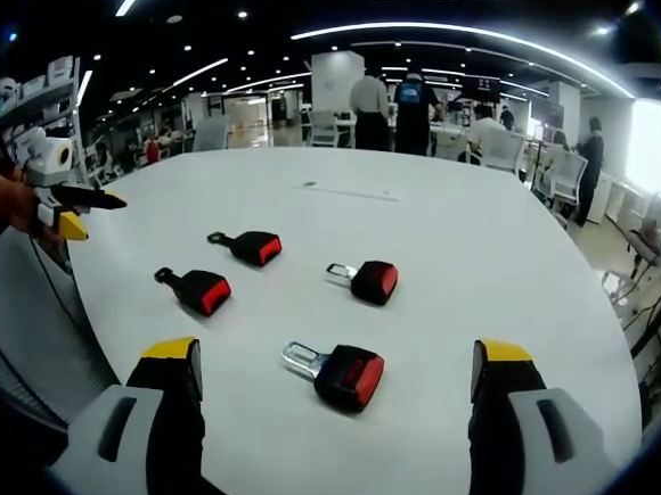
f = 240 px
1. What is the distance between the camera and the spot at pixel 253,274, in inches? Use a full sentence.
Seen from the camera, the spot at pixel 253,274 lies at a depth of 13.6 in.
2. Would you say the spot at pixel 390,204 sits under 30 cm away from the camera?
no
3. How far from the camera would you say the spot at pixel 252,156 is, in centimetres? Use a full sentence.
Measured from the camera, the spot at pixel 252,156 is 124.2 cm away.
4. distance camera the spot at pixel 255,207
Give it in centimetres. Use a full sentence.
The spot at pixel 255,207 sits 57.3 cm from the camera.
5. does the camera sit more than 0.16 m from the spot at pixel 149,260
yes
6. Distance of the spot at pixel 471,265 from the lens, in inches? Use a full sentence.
Along the camera's viewing axis, the spot at pixel 471,265 is 13.4 in out.
